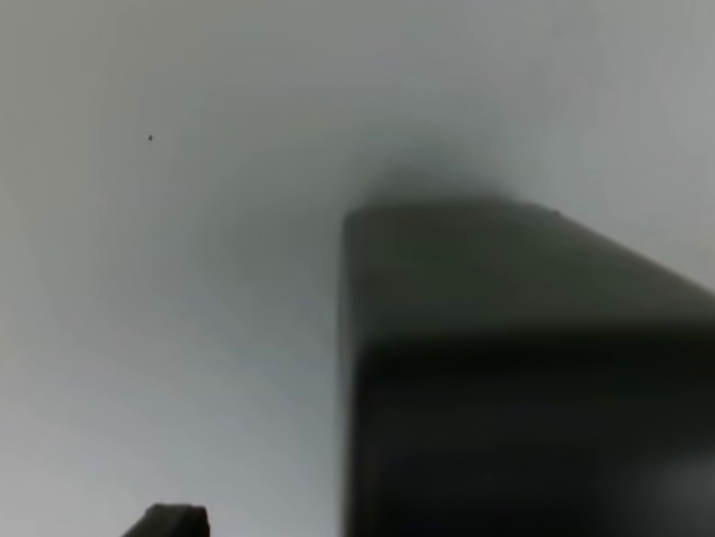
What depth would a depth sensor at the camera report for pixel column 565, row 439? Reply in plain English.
Estimated at 78 mm.
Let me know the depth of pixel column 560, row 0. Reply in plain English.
The depth is 162 mm.
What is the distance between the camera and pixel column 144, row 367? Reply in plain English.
Approximately 173 mm.
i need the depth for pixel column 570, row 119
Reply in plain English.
It's about 166 mm away.
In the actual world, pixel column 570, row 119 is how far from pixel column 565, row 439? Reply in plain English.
Roughly 98 mm in a straight line.
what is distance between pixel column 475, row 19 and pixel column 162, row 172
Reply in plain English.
Around 56 mm.
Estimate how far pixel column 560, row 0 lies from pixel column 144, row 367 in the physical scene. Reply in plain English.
About 91 mm, straight-line.
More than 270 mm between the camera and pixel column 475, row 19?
No.
